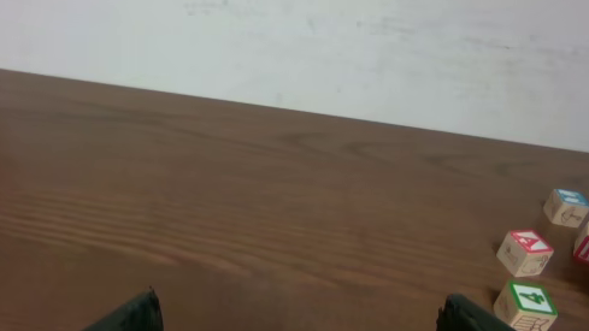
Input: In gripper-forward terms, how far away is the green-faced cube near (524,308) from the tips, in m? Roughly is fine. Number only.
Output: 0.14
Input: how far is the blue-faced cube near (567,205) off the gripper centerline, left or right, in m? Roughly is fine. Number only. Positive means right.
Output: +0.29
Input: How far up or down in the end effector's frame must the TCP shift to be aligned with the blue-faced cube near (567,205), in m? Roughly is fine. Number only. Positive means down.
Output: +0.14
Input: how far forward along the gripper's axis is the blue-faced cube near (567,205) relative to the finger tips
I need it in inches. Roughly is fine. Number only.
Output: 12
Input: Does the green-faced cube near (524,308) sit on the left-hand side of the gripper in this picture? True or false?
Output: false
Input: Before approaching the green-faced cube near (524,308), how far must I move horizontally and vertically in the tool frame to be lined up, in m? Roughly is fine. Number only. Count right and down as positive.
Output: [+0.16, +0.14]
